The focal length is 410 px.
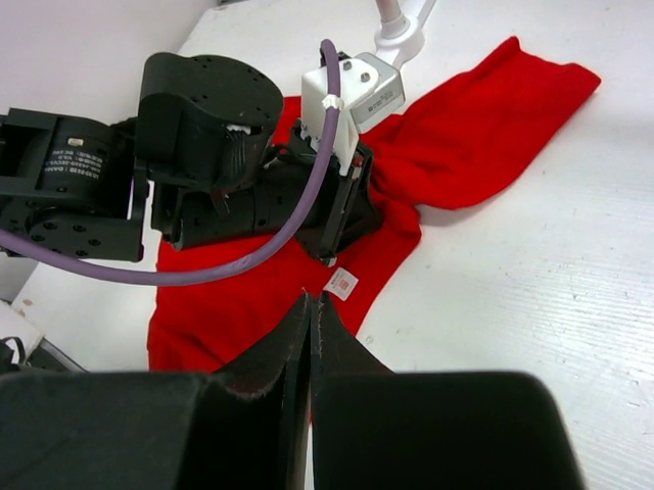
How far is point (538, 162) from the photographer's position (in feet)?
1.171

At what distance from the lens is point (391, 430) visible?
0.032 meters

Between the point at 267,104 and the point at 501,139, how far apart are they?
258mm

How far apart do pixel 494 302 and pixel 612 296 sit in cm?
8.0

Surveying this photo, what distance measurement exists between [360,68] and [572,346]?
0.240m

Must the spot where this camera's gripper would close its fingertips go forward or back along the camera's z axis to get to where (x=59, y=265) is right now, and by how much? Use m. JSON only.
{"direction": "forward", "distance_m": 0.047}

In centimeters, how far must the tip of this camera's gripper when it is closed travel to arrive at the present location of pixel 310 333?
4.5

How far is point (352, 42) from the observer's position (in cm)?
56.2

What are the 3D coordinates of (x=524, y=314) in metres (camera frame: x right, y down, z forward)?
(0.150, 0.051, 0.307)

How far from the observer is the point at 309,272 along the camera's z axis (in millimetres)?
410

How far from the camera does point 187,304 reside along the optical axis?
426 mm

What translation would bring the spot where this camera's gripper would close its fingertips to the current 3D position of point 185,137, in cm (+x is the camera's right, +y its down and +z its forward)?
(-6.7, -7.5, 5.4)

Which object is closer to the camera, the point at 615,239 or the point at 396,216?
the point at 615,239

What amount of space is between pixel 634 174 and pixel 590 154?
1.45 inches

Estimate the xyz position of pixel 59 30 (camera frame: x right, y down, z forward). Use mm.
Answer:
(-458, -371, 679)

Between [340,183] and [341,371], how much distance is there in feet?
0.705

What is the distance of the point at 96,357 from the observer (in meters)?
0.509

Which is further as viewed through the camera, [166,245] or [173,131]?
[166,245]

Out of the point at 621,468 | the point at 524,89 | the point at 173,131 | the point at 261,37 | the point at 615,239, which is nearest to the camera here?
the point at 173,131

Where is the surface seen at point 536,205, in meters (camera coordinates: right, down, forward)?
(0.176, -0.036, 0.340)

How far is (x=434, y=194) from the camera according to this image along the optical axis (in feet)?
1.207

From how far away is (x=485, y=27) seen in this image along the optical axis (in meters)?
0.460

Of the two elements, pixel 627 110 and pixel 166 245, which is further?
pixel 166 245

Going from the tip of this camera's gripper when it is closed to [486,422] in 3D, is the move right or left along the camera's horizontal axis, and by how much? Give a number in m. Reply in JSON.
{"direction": "right", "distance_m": 0.018}

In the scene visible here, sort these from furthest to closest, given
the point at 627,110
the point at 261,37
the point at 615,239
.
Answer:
the point at 261,37, the point at 627,110, the point at 615,239

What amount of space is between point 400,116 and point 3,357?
51.1 cm

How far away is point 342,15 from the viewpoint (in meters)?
0.604
